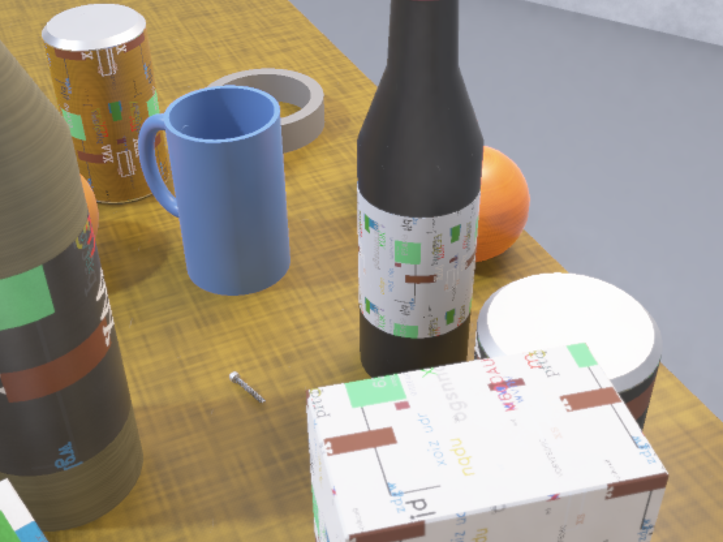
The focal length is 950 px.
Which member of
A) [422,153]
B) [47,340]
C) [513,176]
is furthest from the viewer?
[513,176]

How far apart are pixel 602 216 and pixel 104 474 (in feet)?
5.547

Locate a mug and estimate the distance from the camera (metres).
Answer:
(224, 185), 0.527 metres

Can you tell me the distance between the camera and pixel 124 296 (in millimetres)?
577

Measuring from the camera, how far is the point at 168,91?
78.4cm

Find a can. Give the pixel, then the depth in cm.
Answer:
[106,95], 60.0 cm

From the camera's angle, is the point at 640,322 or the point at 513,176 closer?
the point at 640,322

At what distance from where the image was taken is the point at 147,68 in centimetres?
61.5

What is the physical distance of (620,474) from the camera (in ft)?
0.893

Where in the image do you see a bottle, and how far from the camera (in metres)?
(418, 179), 0.427 metres

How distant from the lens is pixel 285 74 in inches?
29.65

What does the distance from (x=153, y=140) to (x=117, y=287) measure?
94mm

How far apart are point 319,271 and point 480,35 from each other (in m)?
2.232

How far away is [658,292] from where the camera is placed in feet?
5.917

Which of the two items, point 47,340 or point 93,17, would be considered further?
point 93,17

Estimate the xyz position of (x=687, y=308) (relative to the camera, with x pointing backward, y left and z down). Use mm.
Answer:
(-1768, -598, 68)

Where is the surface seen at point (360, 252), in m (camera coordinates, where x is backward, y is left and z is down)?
(-0.480, 0.001, -0.010)

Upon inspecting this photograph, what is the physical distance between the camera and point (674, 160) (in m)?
2.164

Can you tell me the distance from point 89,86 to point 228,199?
138 millimetres

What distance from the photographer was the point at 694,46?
262.1 centimetres
